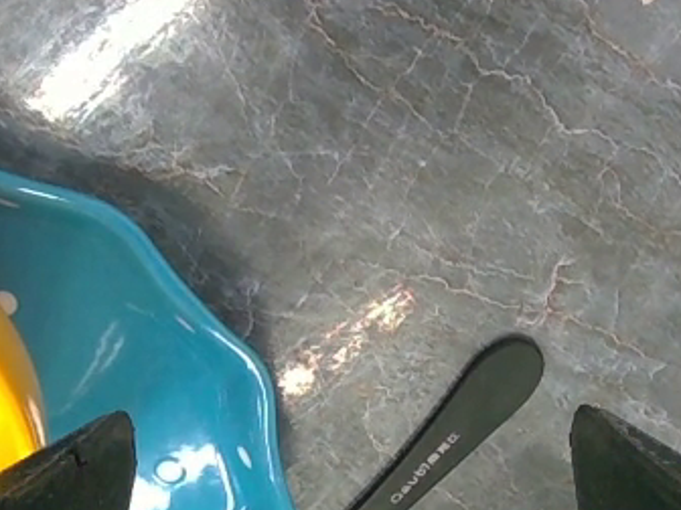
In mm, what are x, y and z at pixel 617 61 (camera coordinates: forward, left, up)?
(208, -71, 50)

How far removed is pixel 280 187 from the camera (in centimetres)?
21.0

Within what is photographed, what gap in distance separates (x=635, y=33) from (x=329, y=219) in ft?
0.301

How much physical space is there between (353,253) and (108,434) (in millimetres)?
99

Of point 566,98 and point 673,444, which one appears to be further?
point 673,444

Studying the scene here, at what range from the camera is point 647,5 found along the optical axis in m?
0.205

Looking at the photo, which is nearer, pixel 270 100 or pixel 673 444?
pixel 270 100

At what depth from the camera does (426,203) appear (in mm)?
215

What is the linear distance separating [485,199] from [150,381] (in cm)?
10.3

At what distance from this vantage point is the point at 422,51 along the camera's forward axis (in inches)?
8.01

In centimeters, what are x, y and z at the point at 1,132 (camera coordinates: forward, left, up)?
(20.1, 8.3, 3.0)

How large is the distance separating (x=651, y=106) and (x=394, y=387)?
105 millimetres

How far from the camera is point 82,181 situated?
0.206m

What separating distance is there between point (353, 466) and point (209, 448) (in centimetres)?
4.6

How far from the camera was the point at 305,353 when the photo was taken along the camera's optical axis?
8.87 inches

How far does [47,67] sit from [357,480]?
14.4 cm

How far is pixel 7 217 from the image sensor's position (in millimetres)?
192

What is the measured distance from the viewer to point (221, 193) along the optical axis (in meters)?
0.210

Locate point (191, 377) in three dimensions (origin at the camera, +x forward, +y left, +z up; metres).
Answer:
(0.211, 0.040, -0.033)

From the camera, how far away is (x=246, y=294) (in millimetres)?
219

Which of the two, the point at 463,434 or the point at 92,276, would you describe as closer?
the point at 92,276
